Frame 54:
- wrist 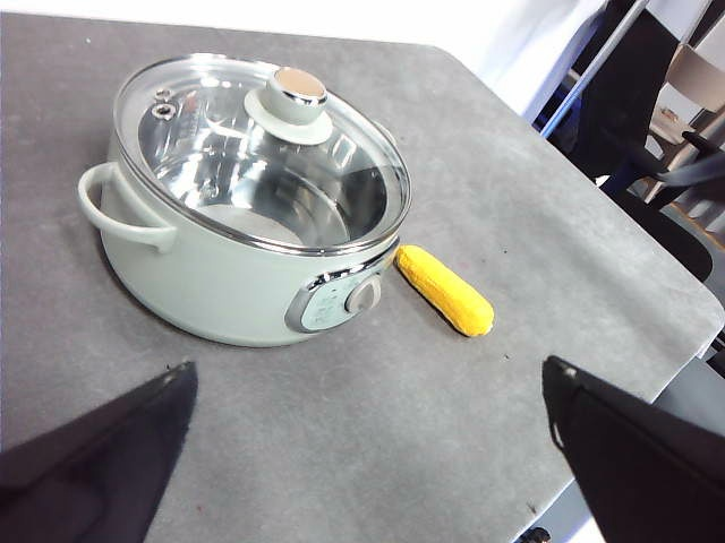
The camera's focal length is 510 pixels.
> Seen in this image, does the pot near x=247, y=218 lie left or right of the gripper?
Left
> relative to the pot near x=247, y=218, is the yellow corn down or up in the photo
Down
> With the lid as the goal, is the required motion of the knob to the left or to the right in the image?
Left
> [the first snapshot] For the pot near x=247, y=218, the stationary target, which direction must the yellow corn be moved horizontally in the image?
Left
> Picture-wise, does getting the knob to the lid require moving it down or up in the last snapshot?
Up
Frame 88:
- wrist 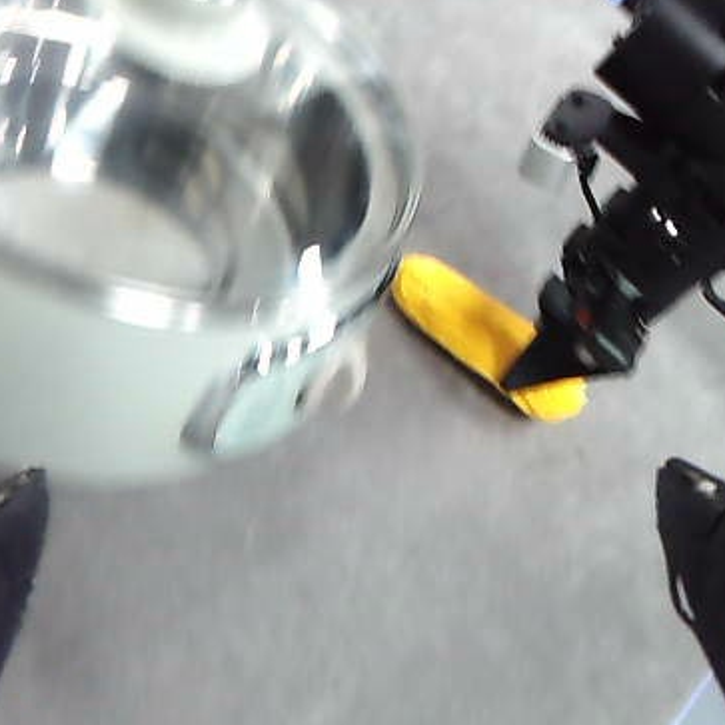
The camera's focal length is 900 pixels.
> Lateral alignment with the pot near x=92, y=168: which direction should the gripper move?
Left
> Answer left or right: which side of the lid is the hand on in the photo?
Right
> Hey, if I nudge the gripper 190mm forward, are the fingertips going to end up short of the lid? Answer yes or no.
Yes
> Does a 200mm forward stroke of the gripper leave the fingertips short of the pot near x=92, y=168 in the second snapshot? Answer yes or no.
Yes
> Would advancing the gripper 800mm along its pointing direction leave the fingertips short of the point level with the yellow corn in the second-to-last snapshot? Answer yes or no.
No
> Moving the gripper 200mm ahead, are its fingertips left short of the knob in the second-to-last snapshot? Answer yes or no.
Yes
